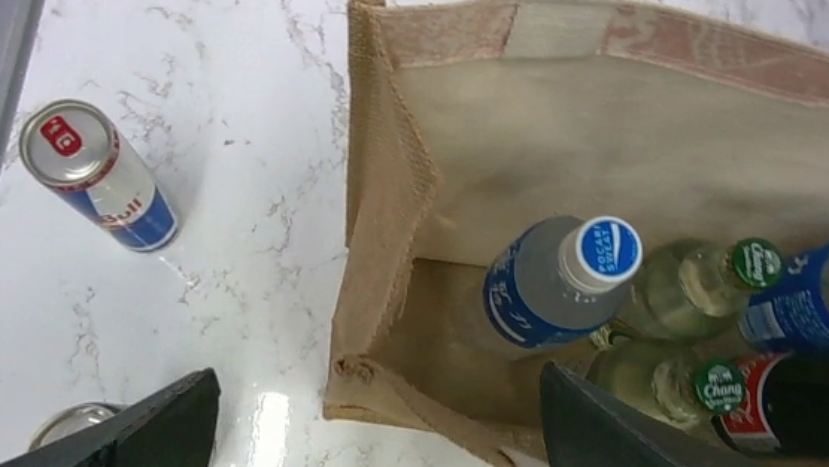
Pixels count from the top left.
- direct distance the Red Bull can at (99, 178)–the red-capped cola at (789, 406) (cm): 38
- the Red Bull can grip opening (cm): 5
